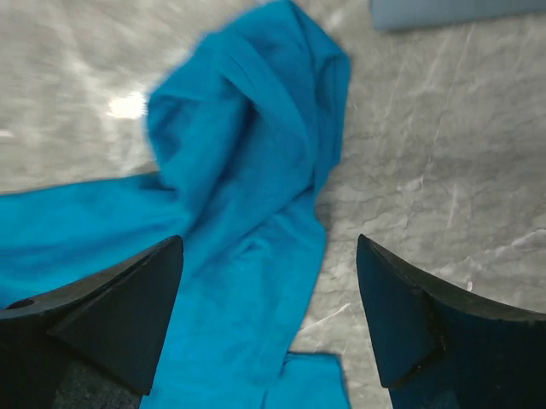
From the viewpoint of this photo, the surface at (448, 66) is 19.2 cm away.
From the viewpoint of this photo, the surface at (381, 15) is 17.1 cm away.
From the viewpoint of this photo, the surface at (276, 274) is 25.1 cm away.
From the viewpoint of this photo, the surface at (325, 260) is 24.2 cm away.
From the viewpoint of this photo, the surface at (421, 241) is 22.5 cm away.
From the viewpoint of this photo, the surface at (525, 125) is 19.4 cm away.
